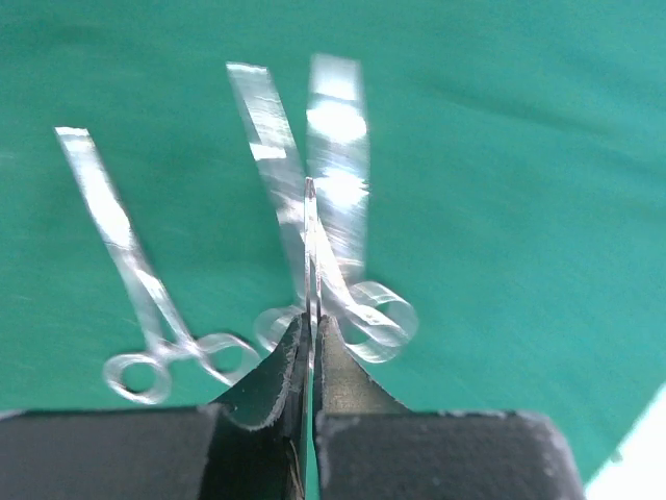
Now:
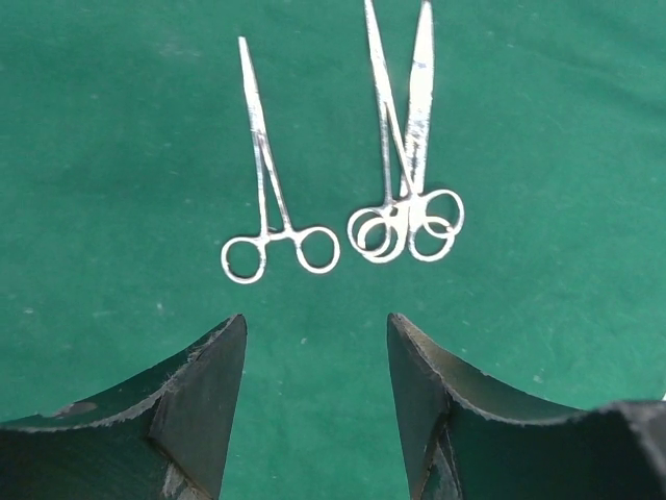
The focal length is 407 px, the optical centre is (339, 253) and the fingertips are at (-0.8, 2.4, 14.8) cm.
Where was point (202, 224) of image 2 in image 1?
[77, 347]
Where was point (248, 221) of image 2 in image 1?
[132, 337]
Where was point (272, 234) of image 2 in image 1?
[166, 348]
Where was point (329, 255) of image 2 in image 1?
[243, 360]
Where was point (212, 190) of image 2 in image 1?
[80, 310]
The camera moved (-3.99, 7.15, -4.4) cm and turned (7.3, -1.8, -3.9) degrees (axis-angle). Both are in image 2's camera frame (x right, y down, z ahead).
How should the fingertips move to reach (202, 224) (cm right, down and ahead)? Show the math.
In image 1: (77, 347)
Lens distortion: small
Corrected for the turn = (77, 347) rotated by (-7.3, 1.8, 3.9) degrees = (78, 383)
Shift in y = 383 − 224 = 159 px
Pixels from centre = 383 − 253 = 130 px
Depth = (focal length × move down − pixels from centre × move ahead) / shift = (407 × 7.15 − 130 × (-4.4)) / 159 = (2910.05 − (-572)) / 159 = 3482.05 / 159 = 21.9 cm
Right of the camera = (x − centre x) × depth / focal length = (202 − 339) × 21.9 / 407 = -7.4 cm
Down from the camera = (y − centre y) × depth / focal length = (224 − 253) × 21.9 / 407 = -1.6 cm
Offset = (right, down, depth) − fingertips = (-7.4, -1.6, 21.9) − (-0.8, 2.4, 14.8) = (-6.6, -4.0, 7.1) cm
Between the fingers? no
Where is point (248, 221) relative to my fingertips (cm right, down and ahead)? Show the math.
In image 1: (132, 337)
Lens distortion: small
Corrected for the turn = (132, 337) rotated by (-7.3, 1.8, 3.9) degrees = (134, 377)
Shift in y = 377 − 221 = 156 px
Pixels from centre = 377 − 253 = 124 px
Depth = (focal length × move down − pixels from centre × move ahead) / shift = (407 × 7.15 − 124 × (-4.4)) / 156 = (2910.05 − (-545.6)) / 156 = 3455.65 / 156 = 22.2 cm
Right of the camera = (x − centre x) × depth / focal length = (248 − 339) × 22.2 / 407 = -5.0 cm
Down from the camera = (y − centre y) × depth / focal length = (221 − 253) × 22.2 / 407 = -1.7 cm
Offset = (right, down, depth) − fingertips = (-5.0, -1.7, 22.2) − (-0.8, 2.4, 14.8) = (-4.2, -4.1, 7.4) cm
Between the fingers? no
